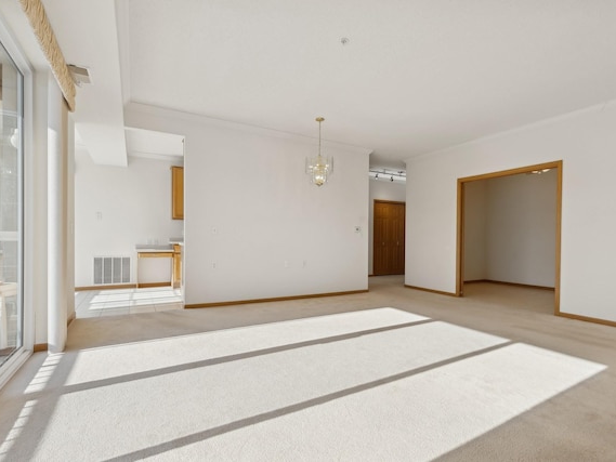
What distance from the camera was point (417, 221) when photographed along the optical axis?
23.9 feet

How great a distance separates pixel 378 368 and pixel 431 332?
1344 mm

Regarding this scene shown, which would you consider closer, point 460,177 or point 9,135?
point 9,135

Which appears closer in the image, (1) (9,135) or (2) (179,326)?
(1) (9,135)

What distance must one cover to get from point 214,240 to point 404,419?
390 cm

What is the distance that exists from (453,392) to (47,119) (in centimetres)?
424

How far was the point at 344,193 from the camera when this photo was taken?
6.56 meters

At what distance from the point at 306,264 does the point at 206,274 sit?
1.79 metres

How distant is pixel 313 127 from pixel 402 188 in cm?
558

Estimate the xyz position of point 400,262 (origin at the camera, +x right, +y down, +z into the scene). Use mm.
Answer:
(2791, 951, 10297)

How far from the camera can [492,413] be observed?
6.99 ft

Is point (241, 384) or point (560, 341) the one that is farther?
point (560, 341)

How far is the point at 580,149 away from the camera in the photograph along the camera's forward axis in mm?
4656

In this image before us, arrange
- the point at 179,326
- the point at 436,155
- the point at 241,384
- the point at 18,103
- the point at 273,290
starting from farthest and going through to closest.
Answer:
the point at 436,155
the point at 273,290
the point at 179,326
the point at 18,103
the point at 241,384

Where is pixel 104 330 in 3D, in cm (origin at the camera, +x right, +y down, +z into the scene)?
(-233, 114, 393)

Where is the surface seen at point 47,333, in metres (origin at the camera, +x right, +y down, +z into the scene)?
(-2.49, 0.98, 3.27)

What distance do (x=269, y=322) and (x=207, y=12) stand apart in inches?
131

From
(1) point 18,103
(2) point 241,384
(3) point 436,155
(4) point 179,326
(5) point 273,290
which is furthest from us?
(3) point 436,155

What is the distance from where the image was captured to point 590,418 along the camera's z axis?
2.08m

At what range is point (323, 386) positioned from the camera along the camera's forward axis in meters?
2.50

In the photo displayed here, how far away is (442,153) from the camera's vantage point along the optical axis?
674 centimetres

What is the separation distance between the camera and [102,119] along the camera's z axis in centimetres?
434

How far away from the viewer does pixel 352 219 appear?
6649 mm
